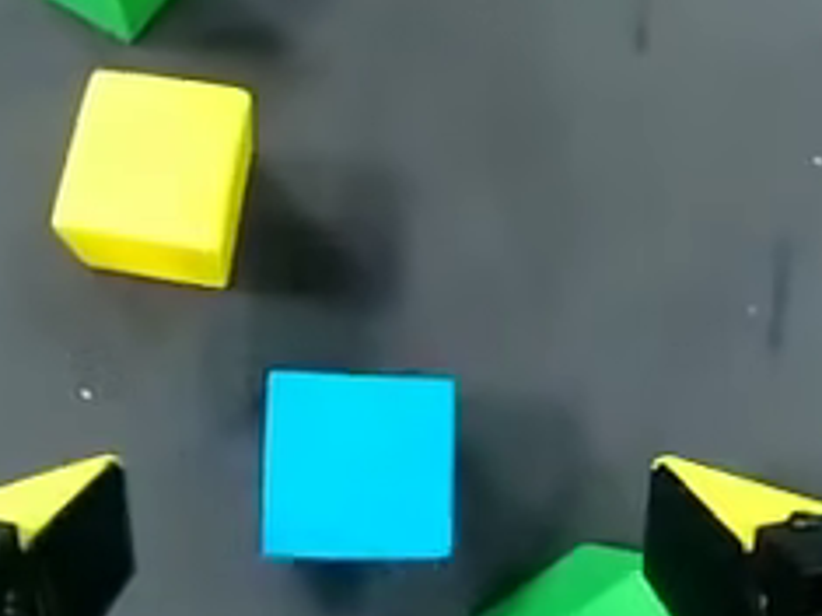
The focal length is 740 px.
With an aperture of 4 centimeters, is the gripper too narrow for the blue cube at <358, 463>? Nope.
For the blue cube at <358, 463> to reach the location of the yellow cube at <162, 145>, what distances along the camera's left/right, up/down and forward/back are needed? In cm, please. Left 3.4 centimeters, then up 5.1 centimeters, then forward 1.0 centimeters.
